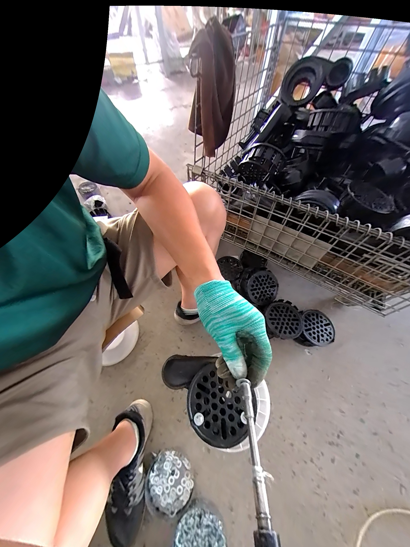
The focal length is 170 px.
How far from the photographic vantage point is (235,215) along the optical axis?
2.126 feet

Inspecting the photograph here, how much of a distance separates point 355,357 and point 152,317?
79.3 cm

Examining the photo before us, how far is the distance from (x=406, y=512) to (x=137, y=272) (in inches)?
36.31

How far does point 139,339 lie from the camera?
0.700 m

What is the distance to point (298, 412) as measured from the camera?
573mm

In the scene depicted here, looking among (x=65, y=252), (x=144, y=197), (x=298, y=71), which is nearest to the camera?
(x=65, y=252)

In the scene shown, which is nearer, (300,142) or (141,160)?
(141,160)

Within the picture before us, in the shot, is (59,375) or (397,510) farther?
(397,510)

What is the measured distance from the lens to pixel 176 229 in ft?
0.928

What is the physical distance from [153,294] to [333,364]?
0.760 metres

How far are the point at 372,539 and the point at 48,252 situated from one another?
95.2 centimetres

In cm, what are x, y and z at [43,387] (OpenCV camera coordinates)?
(-27.3, 19.3, 29.5)

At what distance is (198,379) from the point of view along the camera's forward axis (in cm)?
36.6

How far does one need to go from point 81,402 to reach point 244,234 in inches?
28.34

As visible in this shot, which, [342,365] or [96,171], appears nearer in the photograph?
[96,171]

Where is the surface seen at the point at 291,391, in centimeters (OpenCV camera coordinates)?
(30.0, 41.1, 60.4)

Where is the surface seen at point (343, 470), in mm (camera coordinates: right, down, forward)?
(396, 564, 497)

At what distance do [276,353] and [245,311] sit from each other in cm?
56.0

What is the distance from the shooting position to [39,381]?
29.4 centimetres

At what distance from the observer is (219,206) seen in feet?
1.254

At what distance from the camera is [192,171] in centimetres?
57.6

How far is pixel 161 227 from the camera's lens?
0.309 m

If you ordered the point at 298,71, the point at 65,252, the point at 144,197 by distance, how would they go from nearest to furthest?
the point at 65,252 < the point at 144,197 < the point at 298,71
